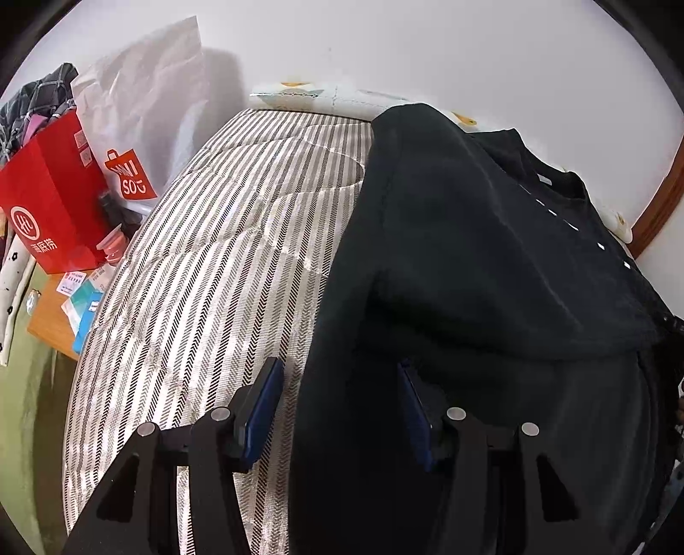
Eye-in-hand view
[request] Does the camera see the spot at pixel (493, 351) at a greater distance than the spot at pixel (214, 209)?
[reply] no
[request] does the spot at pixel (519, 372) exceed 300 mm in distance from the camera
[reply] no
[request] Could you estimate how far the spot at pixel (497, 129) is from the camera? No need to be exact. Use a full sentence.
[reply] The estimated depth of the spot at pixel (497, 129) from the camera is 297 mm.
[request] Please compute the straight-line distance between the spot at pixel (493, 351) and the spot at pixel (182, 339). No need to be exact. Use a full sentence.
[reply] Measured point to point, the spot at pixel (493, 351) and the spot at pixel (182, 339) are 175 mm apart.
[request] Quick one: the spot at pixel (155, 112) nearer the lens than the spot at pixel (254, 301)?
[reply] no
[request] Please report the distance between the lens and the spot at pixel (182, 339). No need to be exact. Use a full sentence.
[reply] Relative to the camera, the spot at pixel (182, 339) sits at a depth of 123 mm.
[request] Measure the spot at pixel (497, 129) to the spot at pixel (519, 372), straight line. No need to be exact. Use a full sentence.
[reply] Measured point to point, the spot at pixel (497, 129) and the spot at pixel (519, 372) are 384 mm apart.
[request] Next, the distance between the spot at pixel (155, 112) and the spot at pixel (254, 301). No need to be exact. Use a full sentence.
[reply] From the spot at pixel (155, 112) to the spot at pixel (254, 301) it is 311 mm.
